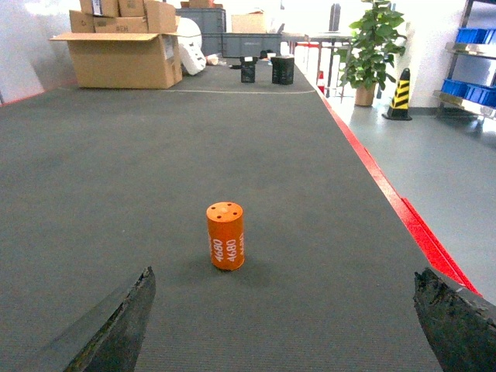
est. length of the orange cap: 8.8 cm
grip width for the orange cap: 4.2 cm
